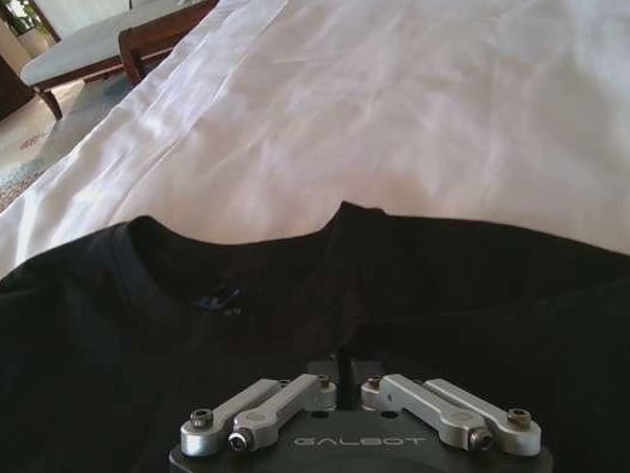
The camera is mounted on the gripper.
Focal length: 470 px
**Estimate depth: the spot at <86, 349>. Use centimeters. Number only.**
31.0

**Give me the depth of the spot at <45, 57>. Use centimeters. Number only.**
327.0

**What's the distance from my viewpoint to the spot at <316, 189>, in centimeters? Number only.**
36.4

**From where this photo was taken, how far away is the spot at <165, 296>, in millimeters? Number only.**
316

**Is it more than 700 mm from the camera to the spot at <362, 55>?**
no

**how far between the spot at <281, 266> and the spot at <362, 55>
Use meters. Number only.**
0.311

